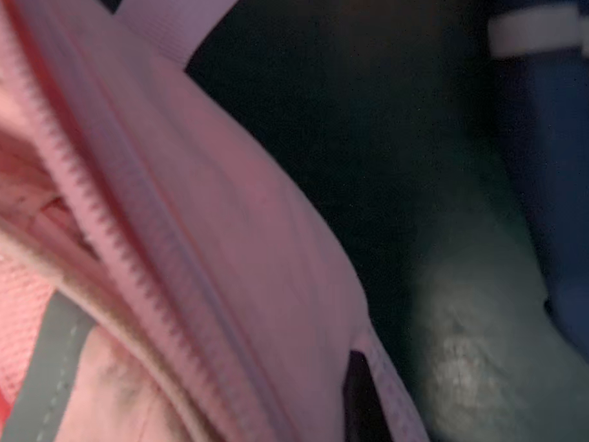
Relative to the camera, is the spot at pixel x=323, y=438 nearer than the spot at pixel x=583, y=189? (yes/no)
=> yes
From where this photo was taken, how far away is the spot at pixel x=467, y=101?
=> 0.175 m
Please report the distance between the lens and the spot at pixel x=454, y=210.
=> 0.185 m
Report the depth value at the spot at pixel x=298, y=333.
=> 0.084 m
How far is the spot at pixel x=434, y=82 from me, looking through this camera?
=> 0.178 m
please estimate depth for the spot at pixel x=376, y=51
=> 0.182 m
